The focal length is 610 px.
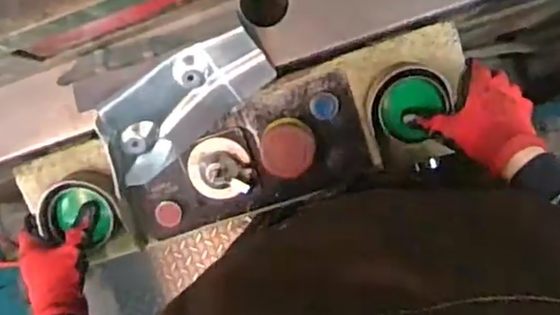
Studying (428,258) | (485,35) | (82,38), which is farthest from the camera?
(485,35)

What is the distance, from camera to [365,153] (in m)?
0.65

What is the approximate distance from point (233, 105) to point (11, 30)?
227mm

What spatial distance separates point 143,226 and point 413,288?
444mm

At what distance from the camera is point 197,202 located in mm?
677

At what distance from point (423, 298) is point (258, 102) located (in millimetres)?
386

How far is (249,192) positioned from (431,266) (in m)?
0.36

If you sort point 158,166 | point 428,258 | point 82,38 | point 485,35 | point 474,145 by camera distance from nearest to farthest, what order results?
point 428,258
point 474,145
point 82,38
point 158,166
point 485,35

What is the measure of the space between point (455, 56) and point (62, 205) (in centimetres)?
45.2

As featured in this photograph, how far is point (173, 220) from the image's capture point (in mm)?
677

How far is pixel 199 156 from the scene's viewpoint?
2.154 feet

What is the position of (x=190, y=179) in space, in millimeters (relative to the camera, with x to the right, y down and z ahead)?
(-96, 23, 659)

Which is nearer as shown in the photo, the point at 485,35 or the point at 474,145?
the point at 474,145

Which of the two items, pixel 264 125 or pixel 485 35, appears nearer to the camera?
pixel 264 125

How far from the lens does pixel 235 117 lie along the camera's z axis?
2.132ft

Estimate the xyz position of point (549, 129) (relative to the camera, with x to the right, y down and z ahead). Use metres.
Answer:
(0.681, -0.070, 1.540)

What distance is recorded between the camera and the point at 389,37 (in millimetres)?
625

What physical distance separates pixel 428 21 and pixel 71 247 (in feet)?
1.41

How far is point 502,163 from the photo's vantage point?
20.75 inches

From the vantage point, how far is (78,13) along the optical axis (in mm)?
514

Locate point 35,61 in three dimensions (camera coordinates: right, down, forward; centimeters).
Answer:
(-24.5, -9.6, 61.6)

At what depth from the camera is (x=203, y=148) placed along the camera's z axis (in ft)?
2.15

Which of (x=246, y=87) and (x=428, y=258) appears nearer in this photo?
(x=428, y=258)
